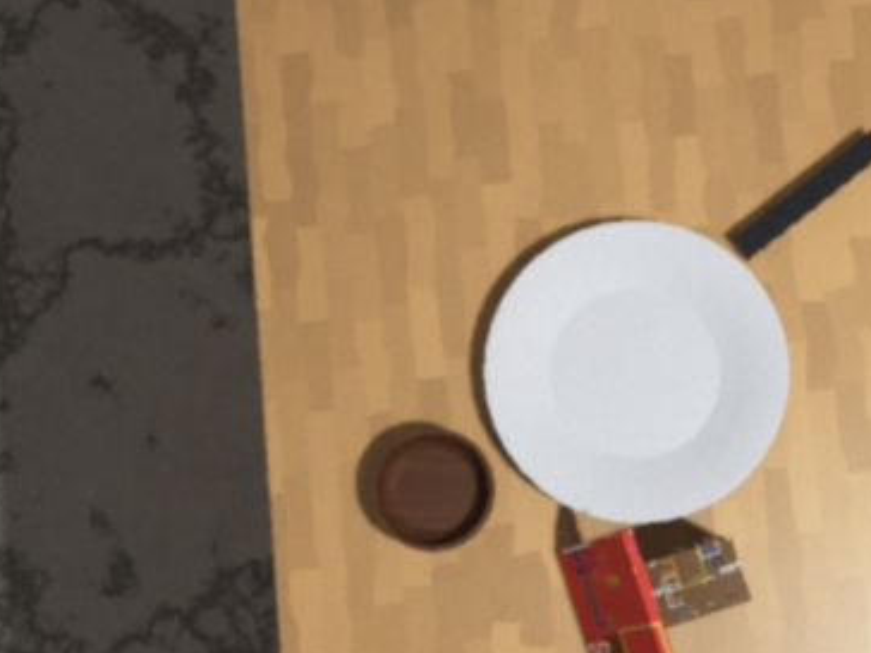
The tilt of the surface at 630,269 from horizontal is 21 deg.
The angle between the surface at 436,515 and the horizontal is 0 deg.
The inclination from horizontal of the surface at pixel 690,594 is 0 deg.
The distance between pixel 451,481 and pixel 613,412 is 13.2 centimeters.
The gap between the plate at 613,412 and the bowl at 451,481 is 1.6 centimeters.
